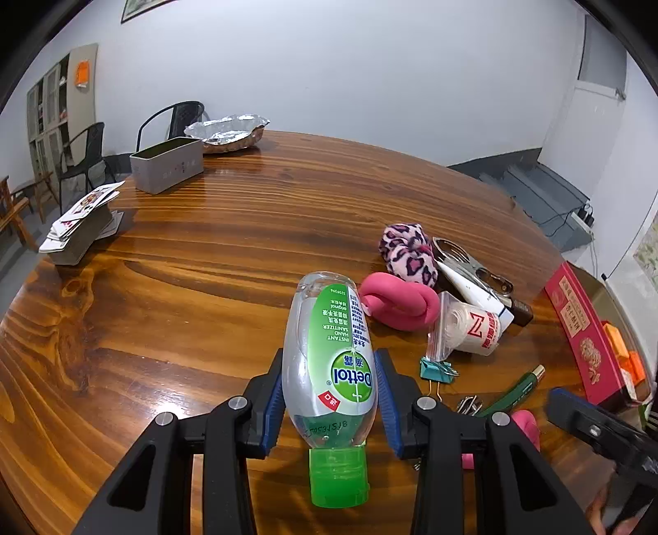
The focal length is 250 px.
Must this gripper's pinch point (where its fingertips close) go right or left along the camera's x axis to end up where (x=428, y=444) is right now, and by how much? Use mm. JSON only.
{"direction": "right", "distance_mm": 28}

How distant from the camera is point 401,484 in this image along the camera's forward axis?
113 mm

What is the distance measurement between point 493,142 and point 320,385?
212.4 centimetres

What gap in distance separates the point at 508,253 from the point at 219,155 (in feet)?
1.816

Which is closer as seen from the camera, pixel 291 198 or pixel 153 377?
pixel 153 377

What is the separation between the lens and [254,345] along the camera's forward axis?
0.540ft

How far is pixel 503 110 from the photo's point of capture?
3.883 ft

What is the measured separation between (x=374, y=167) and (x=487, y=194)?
0.357m

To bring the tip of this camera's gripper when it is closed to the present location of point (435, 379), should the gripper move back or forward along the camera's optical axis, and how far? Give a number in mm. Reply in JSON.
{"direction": "forward", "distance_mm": 34}

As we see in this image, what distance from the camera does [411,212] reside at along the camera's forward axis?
1.149 feet

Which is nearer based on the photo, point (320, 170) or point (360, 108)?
point (320, 170)

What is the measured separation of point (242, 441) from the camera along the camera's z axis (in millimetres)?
63

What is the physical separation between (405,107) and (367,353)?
1855mm

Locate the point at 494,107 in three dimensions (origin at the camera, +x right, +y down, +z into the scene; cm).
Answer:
(117.4, -132.1, 118.7)

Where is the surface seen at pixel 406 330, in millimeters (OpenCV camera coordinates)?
(56, 31, 187)

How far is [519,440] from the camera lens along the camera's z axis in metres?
0.050

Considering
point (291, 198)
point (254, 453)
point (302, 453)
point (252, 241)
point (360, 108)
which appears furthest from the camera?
point (360, 108)

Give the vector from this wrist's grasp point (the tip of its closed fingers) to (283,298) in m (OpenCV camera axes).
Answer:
(-0.039, -0.027, 0.067)

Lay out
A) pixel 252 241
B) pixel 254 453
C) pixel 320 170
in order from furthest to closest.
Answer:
pixel 320 170
pixel 252 241
pixel 254 453

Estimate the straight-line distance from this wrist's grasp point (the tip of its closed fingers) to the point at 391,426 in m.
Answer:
0.061

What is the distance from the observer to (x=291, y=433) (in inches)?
5.05

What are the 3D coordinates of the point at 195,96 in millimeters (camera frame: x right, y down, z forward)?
(-1078, -1518, 1334)

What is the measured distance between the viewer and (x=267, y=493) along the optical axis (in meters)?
0.100

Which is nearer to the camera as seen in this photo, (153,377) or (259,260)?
(153,377)

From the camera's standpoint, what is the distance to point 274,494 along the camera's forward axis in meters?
0.100

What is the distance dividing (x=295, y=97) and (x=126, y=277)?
1796mm

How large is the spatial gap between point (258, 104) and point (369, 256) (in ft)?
6.067
